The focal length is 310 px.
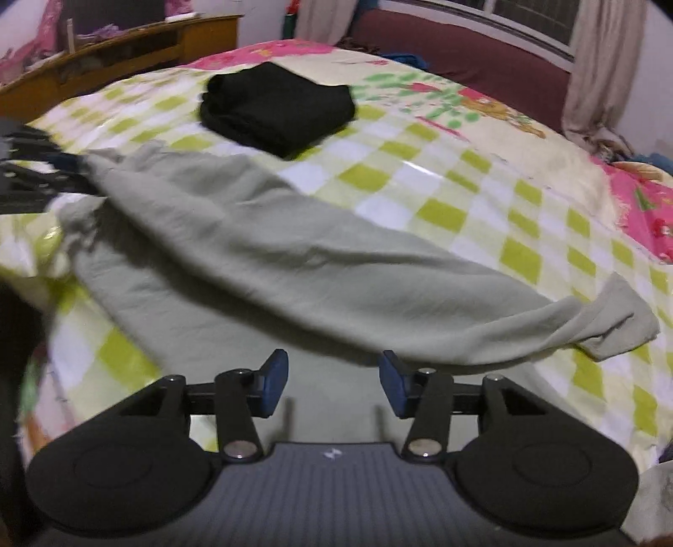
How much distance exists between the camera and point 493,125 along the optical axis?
60.6 cm

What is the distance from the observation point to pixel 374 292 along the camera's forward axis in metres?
0.189

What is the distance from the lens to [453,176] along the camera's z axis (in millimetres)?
400

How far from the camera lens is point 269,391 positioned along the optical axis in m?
0.096

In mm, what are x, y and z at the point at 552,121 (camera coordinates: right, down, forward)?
(1280, -956, 1334)

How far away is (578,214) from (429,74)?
2.518 ft

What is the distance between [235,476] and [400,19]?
235.0cm

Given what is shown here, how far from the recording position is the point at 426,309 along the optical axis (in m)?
0.190

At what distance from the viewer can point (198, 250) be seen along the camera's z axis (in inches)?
7.46

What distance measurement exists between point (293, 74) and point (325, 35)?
1.942 metres

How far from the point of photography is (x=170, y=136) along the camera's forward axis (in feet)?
1.185

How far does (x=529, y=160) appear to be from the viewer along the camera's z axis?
50.9 cm

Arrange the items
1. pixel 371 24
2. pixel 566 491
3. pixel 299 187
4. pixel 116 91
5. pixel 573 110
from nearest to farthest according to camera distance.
pixel 566 491, pixel 299 187, pixel 116 91, pixel 573 110, pixel 371 24

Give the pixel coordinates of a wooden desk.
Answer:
(122,46)

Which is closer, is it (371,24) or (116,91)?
(116,91)

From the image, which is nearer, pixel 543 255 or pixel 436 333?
pixel 436 333

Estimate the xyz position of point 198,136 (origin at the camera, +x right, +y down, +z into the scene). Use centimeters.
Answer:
(-18.6, -20.1, 36.6)

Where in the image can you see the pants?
(320, 269)

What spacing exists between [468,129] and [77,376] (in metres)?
0.701
